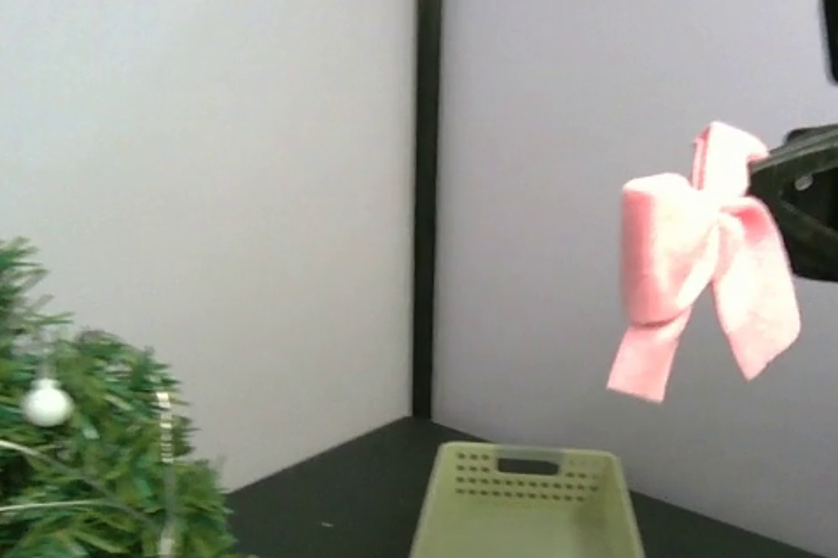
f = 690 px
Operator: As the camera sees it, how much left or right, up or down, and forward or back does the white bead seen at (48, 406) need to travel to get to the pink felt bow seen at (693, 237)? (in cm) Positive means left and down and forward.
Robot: -23.6, -5.6, -4.3
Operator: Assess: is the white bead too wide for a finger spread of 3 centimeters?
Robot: no
